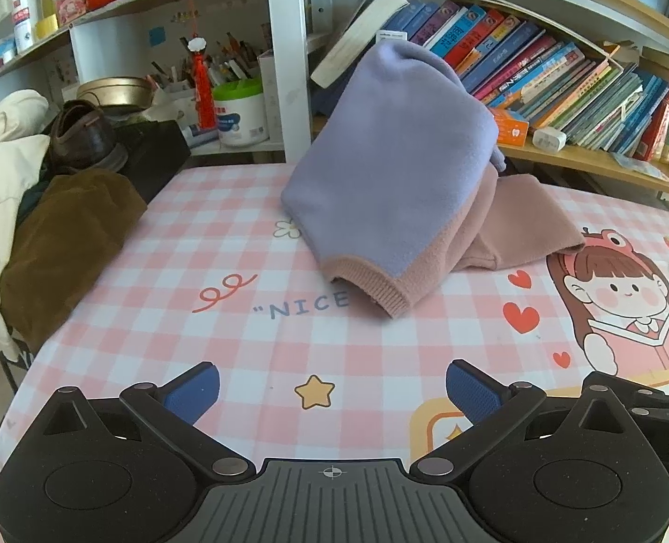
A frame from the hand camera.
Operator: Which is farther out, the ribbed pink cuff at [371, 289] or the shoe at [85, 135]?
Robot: shoe
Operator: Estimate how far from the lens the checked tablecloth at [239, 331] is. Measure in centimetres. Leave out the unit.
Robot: 25.7
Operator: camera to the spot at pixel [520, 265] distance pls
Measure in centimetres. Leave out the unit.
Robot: 30.2
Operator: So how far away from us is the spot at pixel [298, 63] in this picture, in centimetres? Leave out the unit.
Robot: 37.5
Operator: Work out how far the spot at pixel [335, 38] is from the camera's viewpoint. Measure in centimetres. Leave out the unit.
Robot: 37.1
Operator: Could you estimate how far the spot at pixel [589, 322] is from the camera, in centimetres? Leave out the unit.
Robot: 24.7
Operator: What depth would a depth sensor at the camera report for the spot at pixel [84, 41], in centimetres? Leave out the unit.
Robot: 40.6
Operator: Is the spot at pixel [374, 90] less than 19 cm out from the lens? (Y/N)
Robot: N
